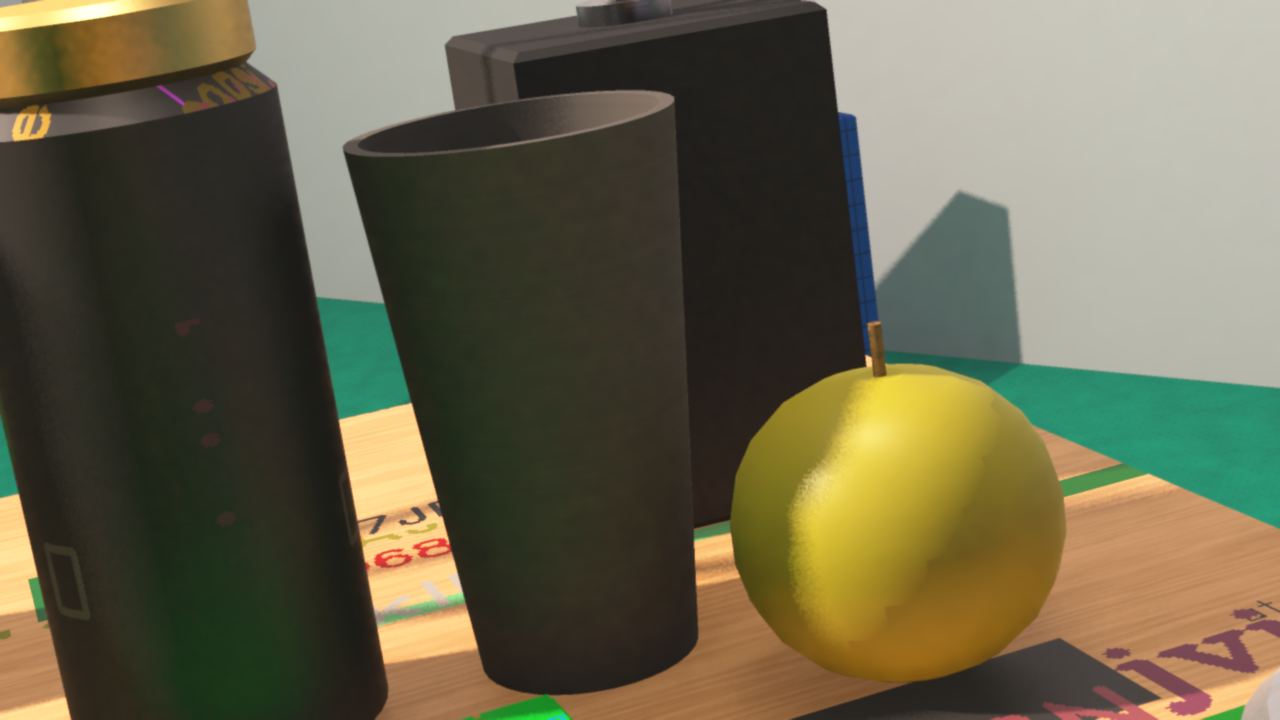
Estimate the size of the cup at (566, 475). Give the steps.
Real size: about 12.3 cm
Edges: (504, 102), (602, 690)
Size in pixels = sqrt((602 - 504)^2 + (690 - 102)^2) = 596 px
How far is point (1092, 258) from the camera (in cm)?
297.0
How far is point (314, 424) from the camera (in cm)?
36.4
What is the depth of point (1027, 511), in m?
0.356
